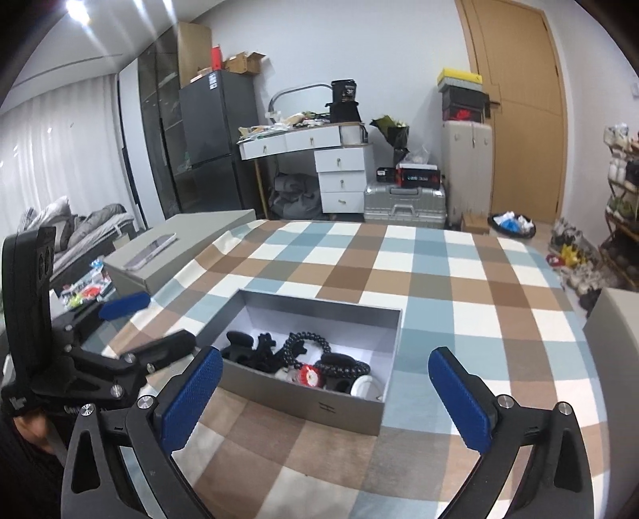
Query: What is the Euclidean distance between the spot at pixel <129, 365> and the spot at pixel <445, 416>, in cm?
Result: 24.2
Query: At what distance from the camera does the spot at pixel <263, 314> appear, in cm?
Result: 29.0
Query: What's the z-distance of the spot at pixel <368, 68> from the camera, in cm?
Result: 140.2
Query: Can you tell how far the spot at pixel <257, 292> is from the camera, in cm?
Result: 27.5
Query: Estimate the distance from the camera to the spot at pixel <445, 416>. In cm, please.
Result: 17.8
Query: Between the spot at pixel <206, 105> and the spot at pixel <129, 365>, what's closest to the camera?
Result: spot at pixel <129, 365>
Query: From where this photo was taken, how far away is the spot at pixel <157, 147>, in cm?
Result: 190.7
